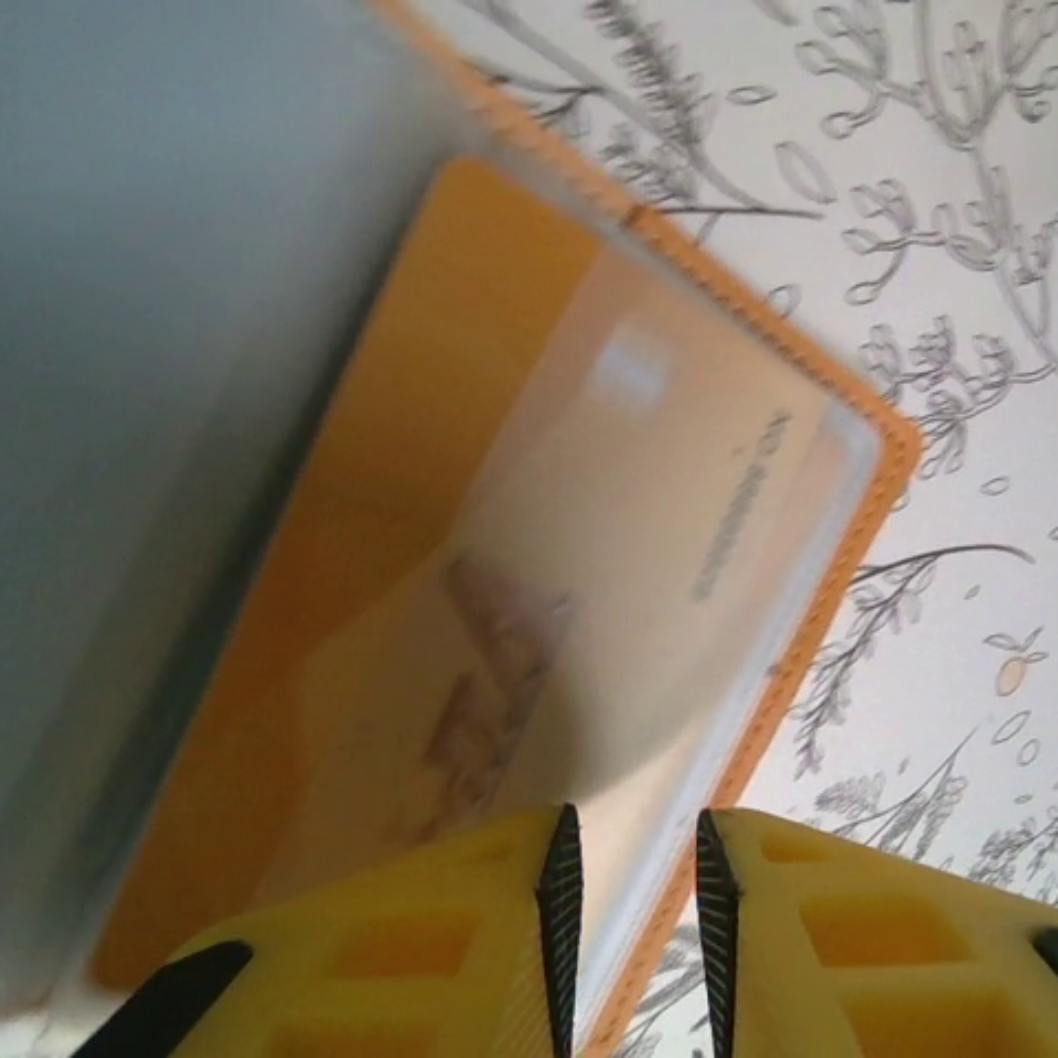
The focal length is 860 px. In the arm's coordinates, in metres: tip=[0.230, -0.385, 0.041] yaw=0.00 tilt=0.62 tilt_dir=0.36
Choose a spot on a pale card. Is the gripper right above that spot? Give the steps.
Pale card: at (642, 552)
Spot straight below the gripper: (585, 794)
Offset right in the image ≈ 0.007 m
Offset up in the image ≈ 0.029 m
Image right, in the arm's axes = (cos(yaw), sin(yaw)) = (cos(0.00), sin(0.00)) = (1.000, 0.000)
Image up, in the arm's axes = (-sin(yaw), cos(yaw)) = (0.000, 1.000)
Move = offset right × image right + offset up × image up = 0.007 × (1.000, 0.000) + 0.029 × (0.000, 1.000) = (0.007, 0.029) m
Target = tip + move = (0.230, -0.385) + (0.007, 0.029) = (0.237, -0.356) m
Length of the move = √(0.007² + 0.029²) = 0.030 m
Lined up (within 0.02 m)? 0.030 ≥ 0.02, so no
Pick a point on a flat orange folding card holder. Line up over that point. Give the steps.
Flat orange folding card holder: at (466, 508)
Spot straight below the gripper: (585, 794)
Offset right in the image ≈ -0.014 m
Offset up in the image ≈ 0.037 m
Image right, in the arm's axes = (cos(yaw), sin(yaw)) = (cos(0.00), sin(0.00)) = (1.000, 0.000)
Image up, in the arm's axes = (-sin(yaw), cos(yaw)) = (0.000, 1.000)
Move = offset right × image right + offset up × image up = -0.014 × (1.000, 0.000) + 0.037 × (0.000, 1.000) = (-0.014, 0.037) m
Target = tip + move = (0.230, -0.385) + (-0.014, 0.037) = (0.216, -0.348) m
Length of the move = √((-0.014)² + 0.037²) = 0.040 m
Lined up already (within 0.02 m)? 0.040 ≥ 0.02, so no
